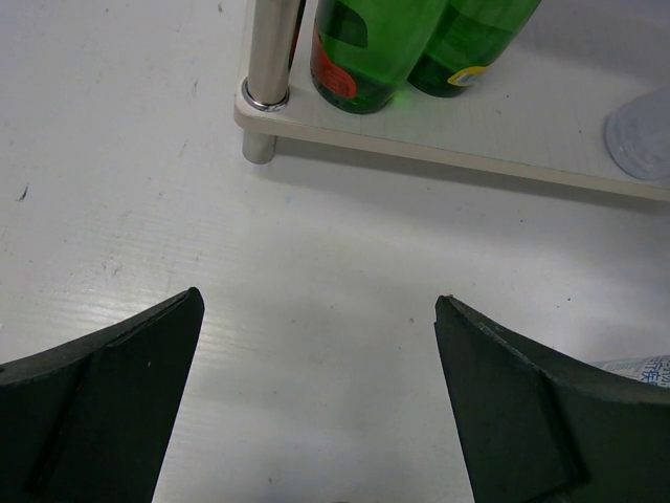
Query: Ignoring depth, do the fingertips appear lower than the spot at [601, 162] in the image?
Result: Yes
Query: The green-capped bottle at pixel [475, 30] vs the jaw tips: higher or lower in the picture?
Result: Higher
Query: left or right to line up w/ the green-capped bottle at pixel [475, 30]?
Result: Right
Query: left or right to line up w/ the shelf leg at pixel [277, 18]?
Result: Left
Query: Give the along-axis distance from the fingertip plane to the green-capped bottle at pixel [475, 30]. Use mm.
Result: Around 176mm
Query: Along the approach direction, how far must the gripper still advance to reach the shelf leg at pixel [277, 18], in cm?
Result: Around 13.6cm
